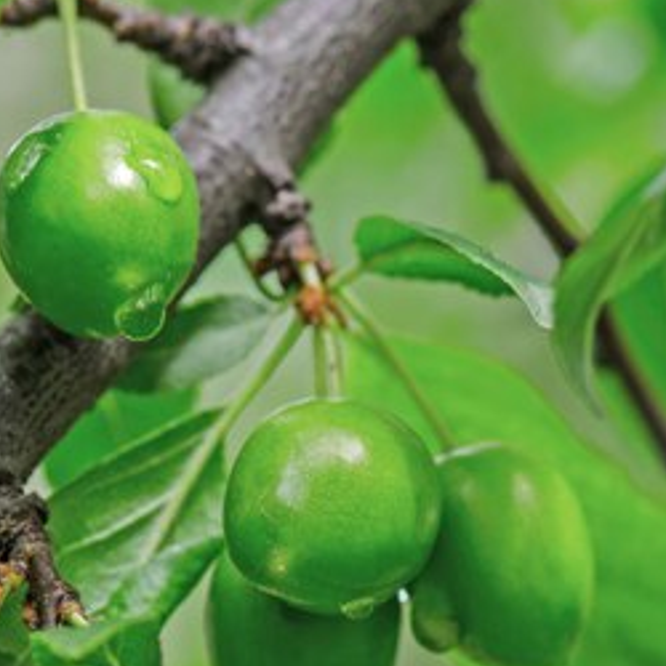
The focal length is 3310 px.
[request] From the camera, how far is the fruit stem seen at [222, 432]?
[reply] about 33.4 centimetres
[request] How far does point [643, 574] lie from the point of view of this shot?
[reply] about 39.1 centimetres
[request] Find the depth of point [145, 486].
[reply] about 33.0 centimetres
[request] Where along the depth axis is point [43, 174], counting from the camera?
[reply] about 29.4 centimetres
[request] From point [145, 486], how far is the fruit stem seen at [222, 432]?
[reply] about 1.0 centimetres
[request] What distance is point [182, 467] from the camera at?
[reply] about 33.3 centimetres
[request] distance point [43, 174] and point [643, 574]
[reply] about 12.1 centimetres
